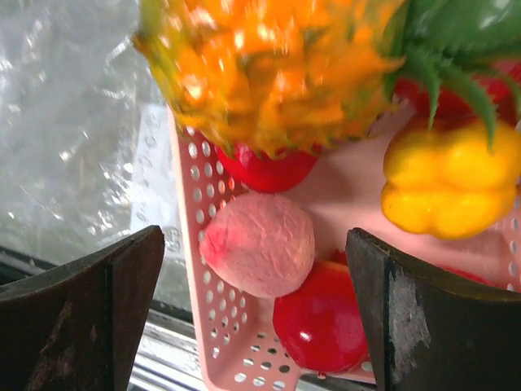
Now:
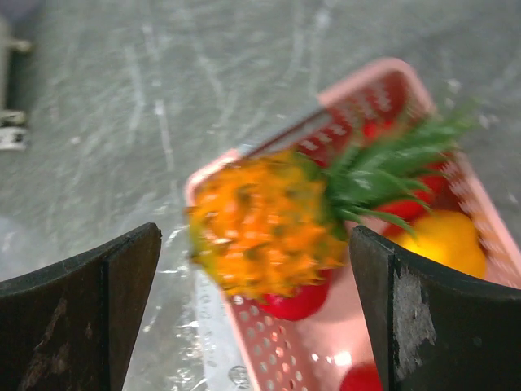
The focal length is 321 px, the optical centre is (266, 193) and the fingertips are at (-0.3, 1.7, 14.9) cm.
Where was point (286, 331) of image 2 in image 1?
[247, 204]
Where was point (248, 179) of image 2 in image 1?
out of view
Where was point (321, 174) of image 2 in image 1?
out of view
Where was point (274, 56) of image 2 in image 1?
out of view
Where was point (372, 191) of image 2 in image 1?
[485, 34]
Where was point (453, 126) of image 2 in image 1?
out of view
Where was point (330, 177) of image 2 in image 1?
out of view
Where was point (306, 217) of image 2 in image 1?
[363, 35]
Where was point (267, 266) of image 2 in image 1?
[265, 97]
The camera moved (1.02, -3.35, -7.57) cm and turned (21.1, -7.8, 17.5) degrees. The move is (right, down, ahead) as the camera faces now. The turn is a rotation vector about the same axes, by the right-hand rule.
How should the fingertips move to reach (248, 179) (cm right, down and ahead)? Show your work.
In image 1: out of view, so can't triangulate
Depth ≈ 18.6 cm
Right of the camera = (x − centre x) × depth ÷ focal length = (248 − 266) × 18.6 ÷ 321 = -1.0 cm
Down from the camera = (y − centre y) × depth ÷ focal length = (179 − 193) × 18.6 ÷ 321 = -0.8 cm
From the fingertips = (right, down, depth) − fingertips = (-1.0, -0.8, 18.6) − (-0.3, 1.7, 14.9) = (-0.7, -2.5, 3.7) cm
Between the fingers? no
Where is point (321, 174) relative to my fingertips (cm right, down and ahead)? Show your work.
In image 1: out of view, so can't triangulate
Depth ≈ 19.2 cm
Right of the camera = (x − centre x) × depth ÷ focal length = (321 − 266) × 19.2 ÷ 321 = 3.3 cm
Down from the camera = (y − centre y) × depth ÷ focal length = (174 − 193) × 19.2 ÷ 321 = -1.1 cm
From the fingertips = (right, down, depth) − fingertips = (3.3, -1.1, 19.2) − (-0.3, 1.7, 14.9) = (3.6, -2.8, 4.3) cm
Between the fingers? no
